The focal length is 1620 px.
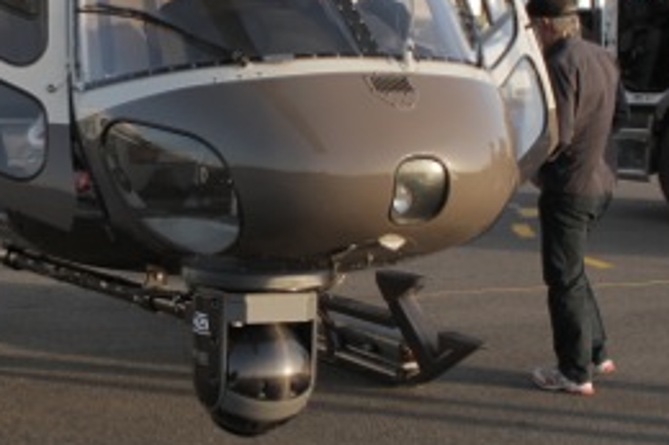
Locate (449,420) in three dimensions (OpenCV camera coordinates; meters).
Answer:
(0.46, 0.81, 6.74)

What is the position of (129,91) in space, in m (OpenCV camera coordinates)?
(-0.68, -0.44, 5.34)

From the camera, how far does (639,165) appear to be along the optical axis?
540 inches

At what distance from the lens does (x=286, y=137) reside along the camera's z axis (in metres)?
5.07

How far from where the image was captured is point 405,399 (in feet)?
23.2

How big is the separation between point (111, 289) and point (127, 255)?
3.71ft

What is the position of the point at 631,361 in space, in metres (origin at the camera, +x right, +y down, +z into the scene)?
(1.42, 0.66, 8.00)

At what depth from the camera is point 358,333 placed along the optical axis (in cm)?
740

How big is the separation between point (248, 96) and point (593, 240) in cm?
772

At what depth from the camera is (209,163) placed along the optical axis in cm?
510

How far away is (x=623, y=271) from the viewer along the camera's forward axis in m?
10.9

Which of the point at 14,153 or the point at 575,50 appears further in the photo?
the point at 575,50

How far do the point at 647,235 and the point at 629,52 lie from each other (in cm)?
202

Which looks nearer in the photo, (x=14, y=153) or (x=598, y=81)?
(x=14, y=153)

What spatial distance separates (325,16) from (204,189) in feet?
2.81

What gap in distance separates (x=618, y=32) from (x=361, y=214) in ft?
31.4

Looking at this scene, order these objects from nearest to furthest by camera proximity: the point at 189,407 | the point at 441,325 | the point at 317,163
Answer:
1. the point at 317,163
2. the point at 189,407
3. the point at 441,325

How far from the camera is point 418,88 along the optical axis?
17.9 ft

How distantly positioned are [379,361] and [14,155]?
228 cm

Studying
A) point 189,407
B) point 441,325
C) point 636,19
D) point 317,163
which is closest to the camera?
point 317,163

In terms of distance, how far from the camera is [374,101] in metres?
5.28

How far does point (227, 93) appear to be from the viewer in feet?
17.0
